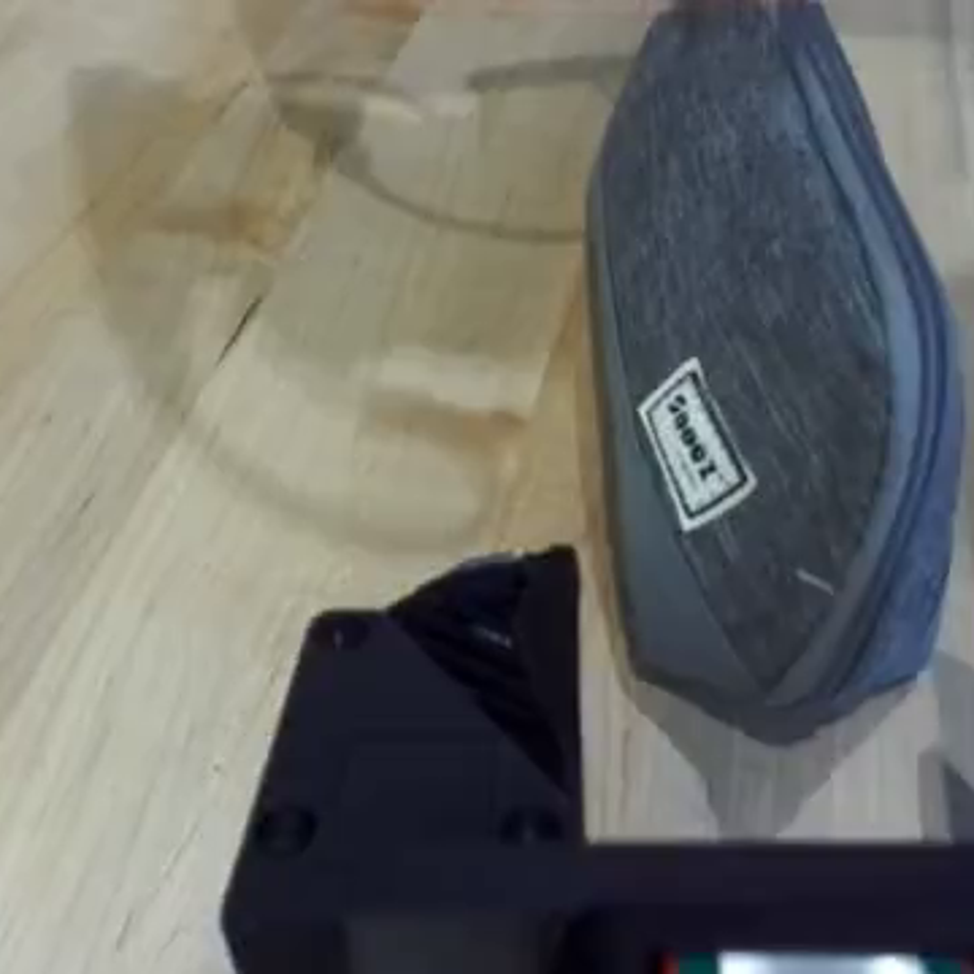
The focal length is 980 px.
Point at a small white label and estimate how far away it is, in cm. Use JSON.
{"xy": [710, 482], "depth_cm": 21.0}
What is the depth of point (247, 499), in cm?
25.4
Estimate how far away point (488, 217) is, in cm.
33.2
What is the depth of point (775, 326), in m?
0.199
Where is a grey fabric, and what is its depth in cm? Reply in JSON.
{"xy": [758, 266], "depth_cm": 20.5}
